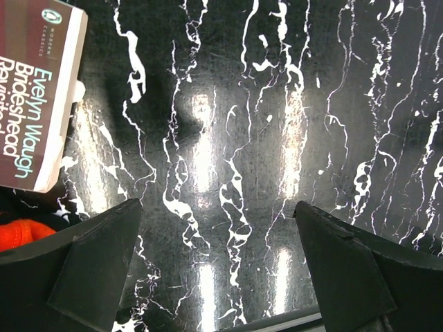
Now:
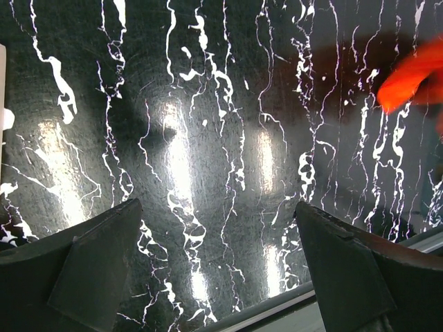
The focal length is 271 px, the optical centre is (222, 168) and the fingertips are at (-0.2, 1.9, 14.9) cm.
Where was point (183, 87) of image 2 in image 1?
[254, 78]
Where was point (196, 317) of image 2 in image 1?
[226, 317]
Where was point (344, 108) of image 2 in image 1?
[414, 119]
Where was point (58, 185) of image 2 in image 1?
[116, 165]
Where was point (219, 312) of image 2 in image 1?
[250, 315]
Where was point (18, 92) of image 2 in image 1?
[92, 65]
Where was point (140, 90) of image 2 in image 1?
[211, 76]
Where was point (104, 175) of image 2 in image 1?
[162, 160]
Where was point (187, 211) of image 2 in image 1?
[237, 208]
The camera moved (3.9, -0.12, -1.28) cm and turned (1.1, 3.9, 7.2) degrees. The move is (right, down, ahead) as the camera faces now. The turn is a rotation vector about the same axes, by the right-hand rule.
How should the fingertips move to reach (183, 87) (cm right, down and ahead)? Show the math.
In image 1: (254, 78)
Lens distortion: small
With the camera's turn undone = (254, 78) rotated by (-1.1, -3.9, -7.2) degrees = (224, 82)
Disparity in x = 224 - 183 = 41 px
Pixels from centre = 224 - 222 = 2 px
Depth = (focal length * move right - pixels from centre * move ahead) / disparity = (271 * 3.9 - 2 * (-1.28)) / 41 = (1056.9 - (-2.56)) / 41 = 1059.46 / 41 = 25.8 cm
Right of the camera = (x - centre x) * depth / focal length = (183 - 222) * 25.8 / 271 = -3.7 cm
Down from the camera = (y - centre y) * depth / focal length = (87 - 168) * 25.8 / 271 = -7.7 cm
From the fingertips = (right, down, depth) - fingertips = (-3.7, -7.7, 25.8) - (-0.2, 1.9, 14.9) = (-3.5, -9.6, 10.9) cm
Is that point where the fingertips would close? no
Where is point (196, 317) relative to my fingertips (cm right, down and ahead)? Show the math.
In image 1: (226, 317)
Lens distortion: small
With the camera's turn undone = (226, 317) rotated by (-1.1, -3.9, -7.2) degrees = (227, 323)
Disparity in x = 227 - 196 = 31 px
Pixels from centre = 227 - 222 = 5 px
Depth = (focal length * move right - pixels from centre * move ahead) / disparity = (271 * 3.9 - 5 * (-1.28)) / 31 = (1056.9 - (-6.4)) / 31 = 1063.3 / 31 = 34.3 cm
Right of the camera: about -3.4 cm
Down from the camera: about 19.1 cm
From the fingertips = (right, down, depth) - fingertips = (-3.4, 19.1, 34.3) - (-0.2, 1.9, 14.9) = (-3.2, 17.2, 19.4) cm
Is that point where the fingertips would close? no
